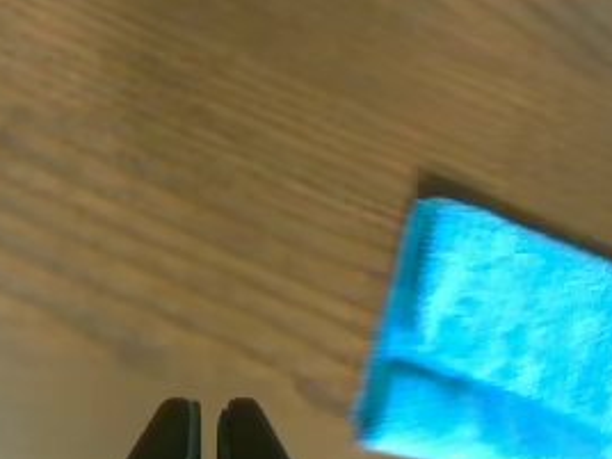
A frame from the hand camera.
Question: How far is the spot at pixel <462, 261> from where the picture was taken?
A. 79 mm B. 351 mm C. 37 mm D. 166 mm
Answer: B. 351 mm

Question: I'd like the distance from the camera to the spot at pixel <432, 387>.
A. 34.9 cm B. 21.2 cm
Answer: A. 34.9 cm

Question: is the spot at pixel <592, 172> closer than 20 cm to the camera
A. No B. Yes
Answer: A. No

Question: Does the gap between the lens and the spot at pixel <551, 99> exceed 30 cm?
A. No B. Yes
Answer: B. Yes

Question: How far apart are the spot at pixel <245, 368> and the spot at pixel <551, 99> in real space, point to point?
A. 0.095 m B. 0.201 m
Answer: B. 0.201 m

